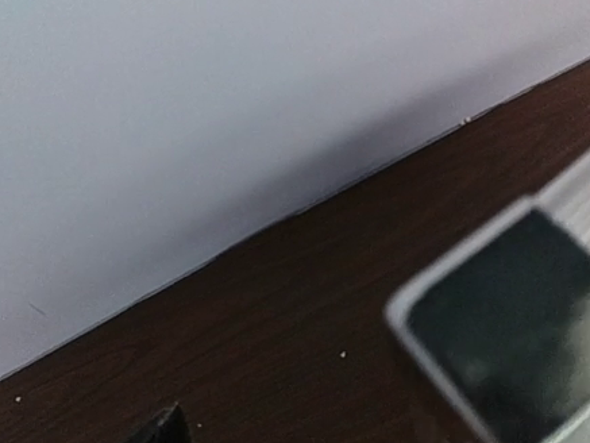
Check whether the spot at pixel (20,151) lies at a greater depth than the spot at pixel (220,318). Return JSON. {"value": false}
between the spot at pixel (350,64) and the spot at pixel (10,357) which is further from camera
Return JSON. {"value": "spot at pixel (10,357)"}
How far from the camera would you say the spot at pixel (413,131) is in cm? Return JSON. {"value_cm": 38.8}
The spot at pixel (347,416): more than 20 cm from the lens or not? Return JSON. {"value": true}
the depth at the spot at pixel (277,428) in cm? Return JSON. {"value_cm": 27.1}
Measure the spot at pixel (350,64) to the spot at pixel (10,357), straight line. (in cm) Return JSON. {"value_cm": 41.4}
